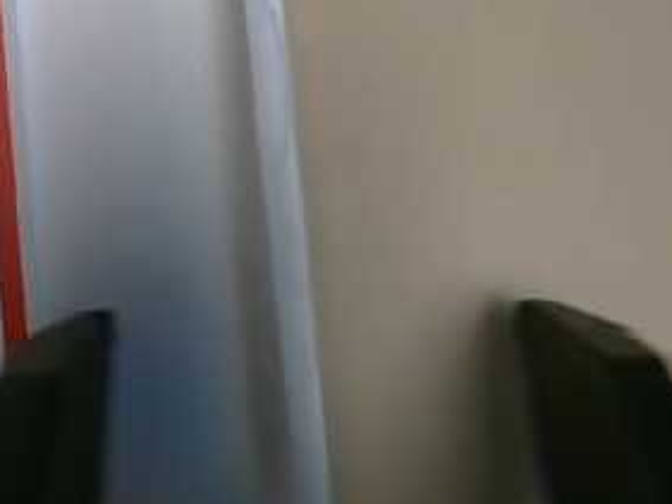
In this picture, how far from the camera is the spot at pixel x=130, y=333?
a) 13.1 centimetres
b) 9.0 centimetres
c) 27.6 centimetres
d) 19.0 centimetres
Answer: a
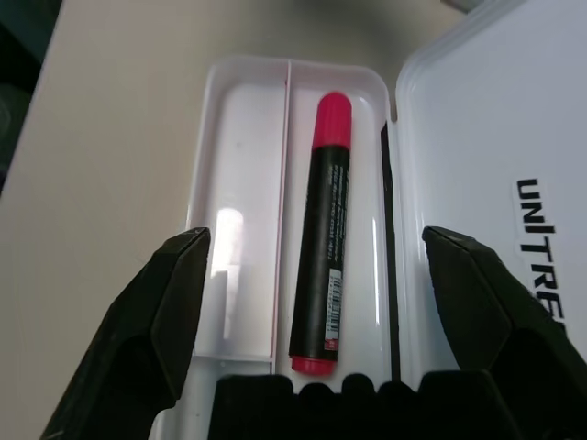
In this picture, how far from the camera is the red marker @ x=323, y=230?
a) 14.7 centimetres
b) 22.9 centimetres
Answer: a
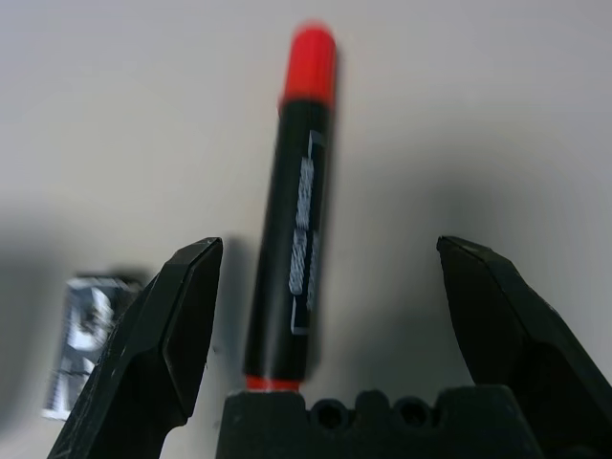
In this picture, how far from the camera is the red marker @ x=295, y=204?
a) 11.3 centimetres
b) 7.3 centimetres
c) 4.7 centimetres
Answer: a
